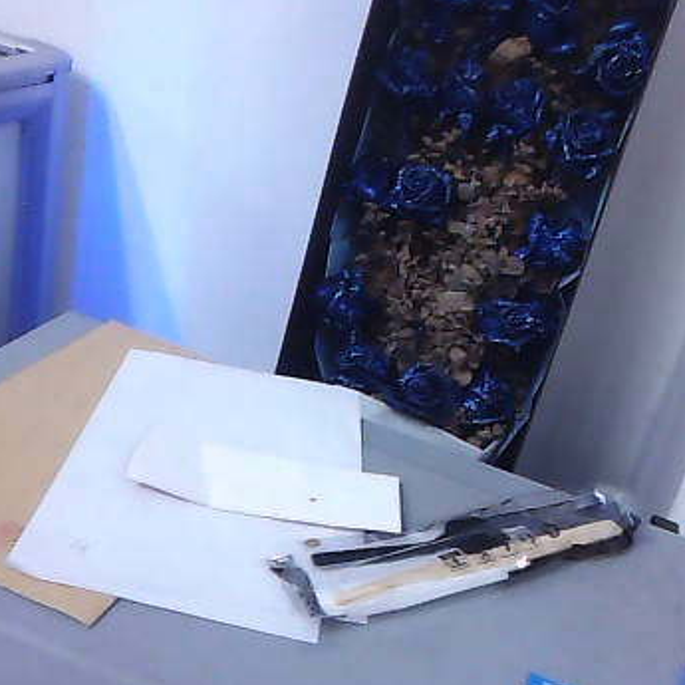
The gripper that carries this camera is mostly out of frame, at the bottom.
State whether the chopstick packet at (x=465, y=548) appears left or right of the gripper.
Right for the chopstick packet at (x=465, y=548).

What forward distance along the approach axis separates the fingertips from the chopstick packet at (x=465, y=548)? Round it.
I'd say 11 in.

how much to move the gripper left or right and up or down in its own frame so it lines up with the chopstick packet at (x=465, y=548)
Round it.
Shift 1 in right and 10 in down.

